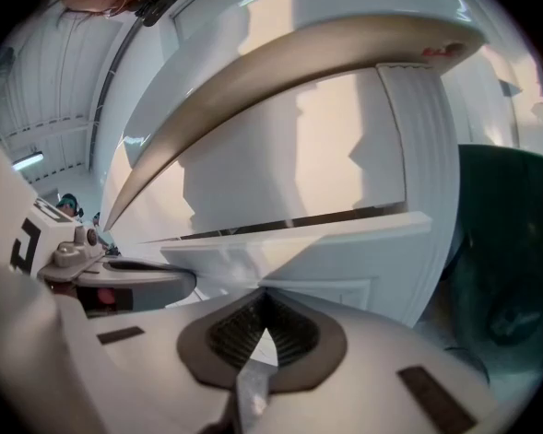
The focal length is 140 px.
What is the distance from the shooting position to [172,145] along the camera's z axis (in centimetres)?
10.8

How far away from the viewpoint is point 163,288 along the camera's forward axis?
0.09 meters

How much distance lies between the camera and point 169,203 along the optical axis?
14.4 centimetres

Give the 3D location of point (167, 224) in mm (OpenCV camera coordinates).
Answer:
(-142, 9, 165)

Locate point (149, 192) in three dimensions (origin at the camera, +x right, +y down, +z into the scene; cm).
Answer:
(-16.8, -3.6, 15.6)

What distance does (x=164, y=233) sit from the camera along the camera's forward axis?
0.18m

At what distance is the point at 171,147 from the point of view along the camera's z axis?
0.362ft

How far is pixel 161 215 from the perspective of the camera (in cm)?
16.4

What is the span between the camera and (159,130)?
0.08 m

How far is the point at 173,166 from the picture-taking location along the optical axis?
0.13 meters

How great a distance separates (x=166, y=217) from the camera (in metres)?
0.16

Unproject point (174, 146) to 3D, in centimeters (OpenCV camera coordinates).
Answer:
(-9.2, -6.8, 11.0)
